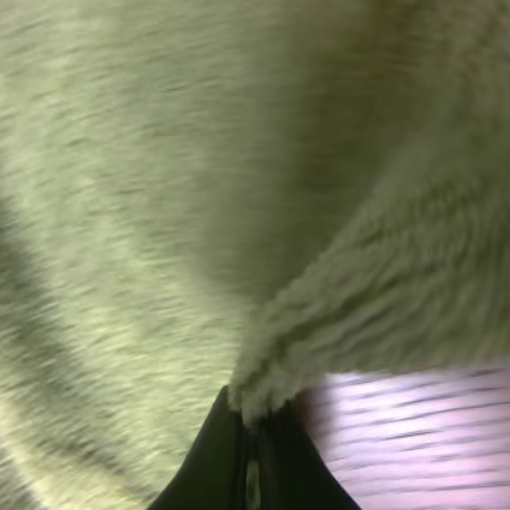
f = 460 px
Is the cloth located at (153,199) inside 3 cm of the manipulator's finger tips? no
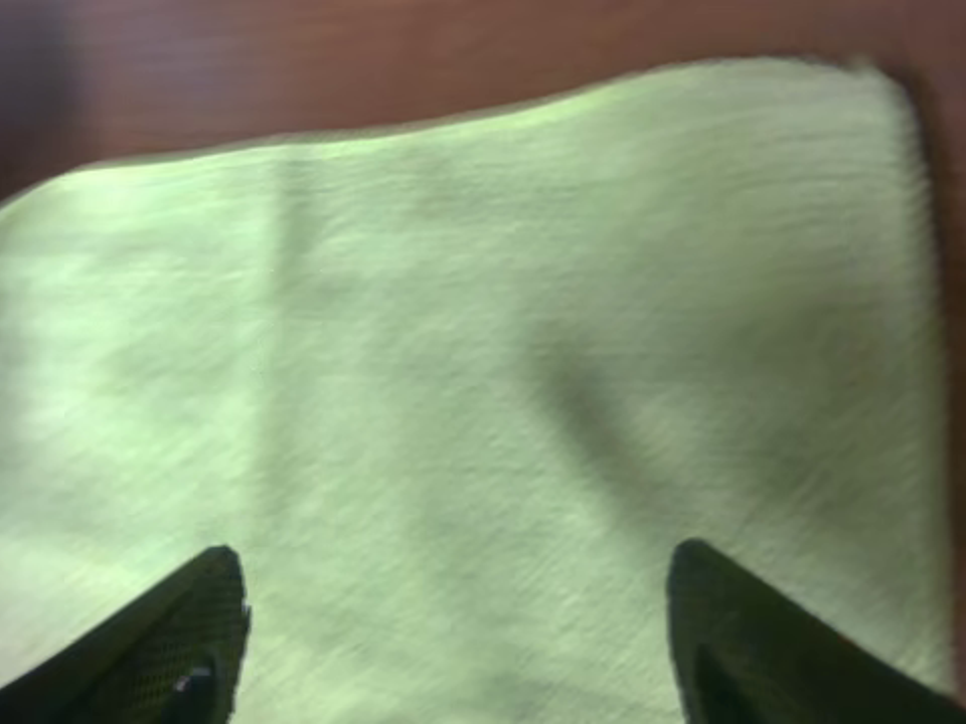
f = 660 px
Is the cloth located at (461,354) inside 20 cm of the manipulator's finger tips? yes
